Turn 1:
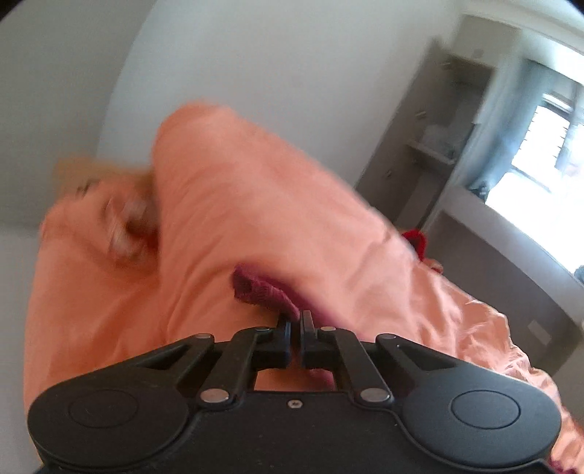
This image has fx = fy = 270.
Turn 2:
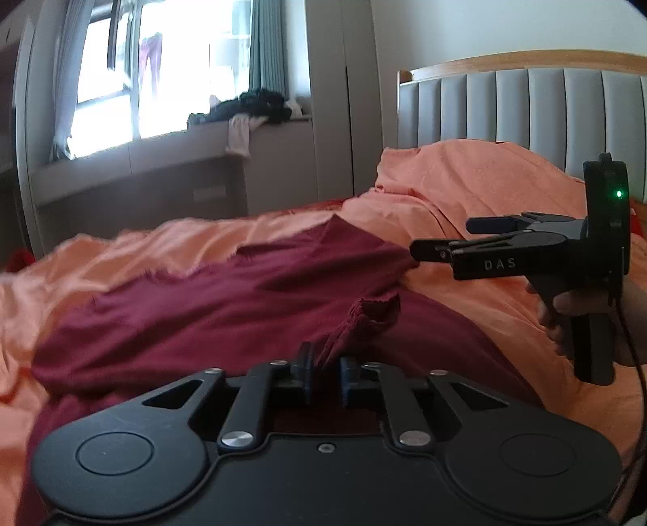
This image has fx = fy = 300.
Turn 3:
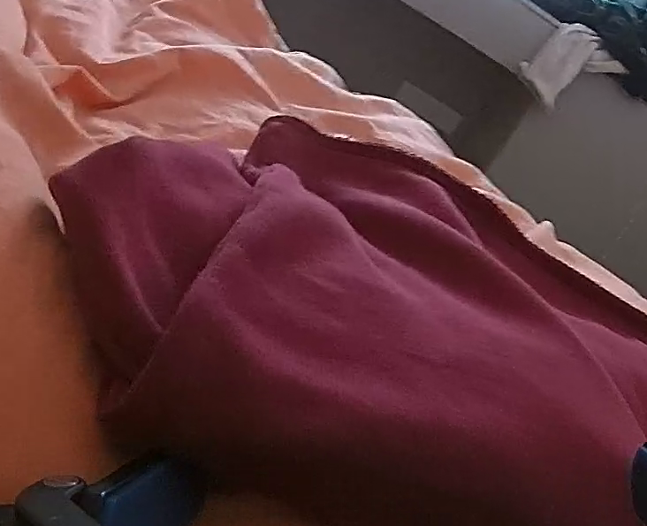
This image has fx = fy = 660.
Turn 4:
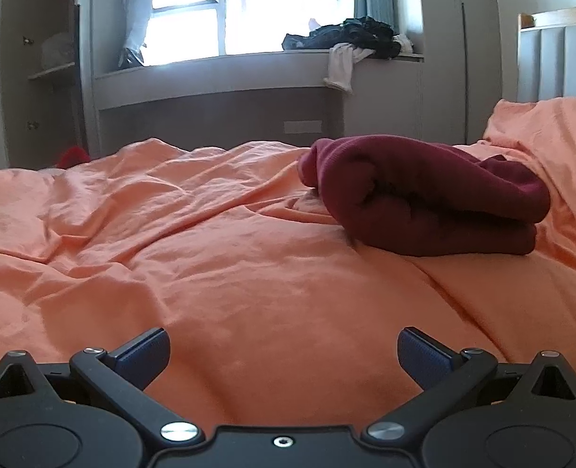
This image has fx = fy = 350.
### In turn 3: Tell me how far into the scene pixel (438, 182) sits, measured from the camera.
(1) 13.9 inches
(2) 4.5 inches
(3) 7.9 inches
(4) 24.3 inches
(1) 13.9 inches

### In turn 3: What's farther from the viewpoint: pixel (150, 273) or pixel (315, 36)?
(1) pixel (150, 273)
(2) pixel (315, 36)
(2) pixel (315, 36)

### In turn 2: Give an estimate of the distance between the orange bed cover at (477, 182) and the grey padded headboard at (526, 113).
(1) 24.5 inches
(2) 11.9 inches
(1) 24.5 inches

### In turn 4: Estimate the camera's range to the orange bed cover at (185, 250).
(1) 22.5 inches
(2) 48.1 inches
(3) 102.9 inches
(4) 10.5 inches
(4) 10.5 inches

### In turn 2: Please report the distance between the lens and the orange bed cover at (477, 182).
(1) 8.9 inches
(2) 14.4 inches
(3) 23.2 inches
(3) 23.2 inches

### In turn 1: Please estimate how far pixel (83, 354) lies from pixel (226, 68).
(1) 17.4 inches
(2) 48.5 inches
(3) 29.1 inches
(2) 48.5 inches

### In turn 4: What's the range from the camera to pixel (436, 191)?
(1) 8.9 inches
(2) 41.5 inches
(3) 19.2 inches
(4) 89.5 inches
(1) 8.9 inches

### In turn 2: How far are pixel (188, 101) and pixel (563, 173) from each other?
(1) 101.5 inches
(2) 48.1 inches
(1) 101.5 inches

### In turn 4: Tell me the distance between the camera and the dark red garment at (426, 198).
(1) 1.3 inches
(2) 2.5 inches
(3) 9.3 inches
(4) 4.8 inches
(3) 9.3 inches

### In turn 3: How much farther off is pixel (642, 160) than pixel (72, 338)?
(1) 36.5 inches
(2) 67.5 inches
(2) 67.5 inches

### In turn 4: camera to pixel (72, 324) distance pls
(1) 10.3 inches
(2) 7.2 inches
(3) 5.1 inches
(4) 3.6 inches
(2) 7.2 inches

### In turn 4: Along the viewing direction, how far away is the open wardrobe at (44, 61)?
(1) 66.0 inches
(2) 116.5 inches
(1) 66.0 inches

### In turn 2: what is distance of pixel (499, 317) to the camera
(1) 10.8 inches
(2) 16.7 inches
(1) 10.8 inches

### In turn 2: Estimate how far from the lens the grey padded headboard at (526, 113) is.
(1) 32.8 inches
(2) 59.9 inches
(1) 32.8 inches

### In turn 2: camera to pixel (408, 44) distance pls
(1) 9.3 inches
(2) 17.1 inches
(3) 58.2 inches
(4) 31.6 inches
(3) 58.2 inches

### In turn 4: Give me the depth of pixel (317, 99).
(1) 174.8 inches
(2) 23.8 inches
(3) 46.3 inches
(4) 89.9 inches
(4) 89.9 inches

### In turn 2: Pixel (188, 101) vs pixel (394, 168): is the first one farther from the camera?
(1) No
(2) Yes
(2) Yes

